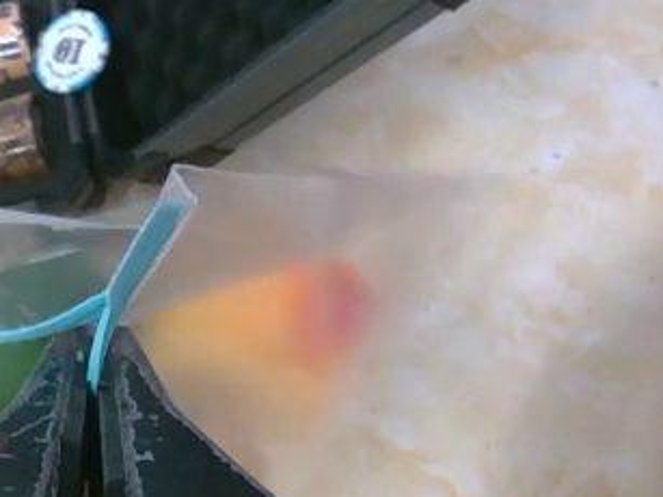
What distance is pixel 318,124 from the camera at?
The distance between the lens and pixel 318,124 is 0.461m.

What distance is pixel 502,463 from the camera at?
The distance between the lens and pixel 502,463 is 0.414m.

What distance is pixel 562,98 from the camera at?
The distance between the lens and pixel 562,98 is 0.458m.

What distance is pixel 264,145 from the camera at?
The distance between the lens and pixel 264,145 is 0.458m.

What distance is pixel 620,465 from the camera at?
The distance between the lens and pixel 620,465 is 0.412m.

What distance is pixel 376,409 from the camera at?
The distance between the lens and pixel 376,409 is 0.422m.

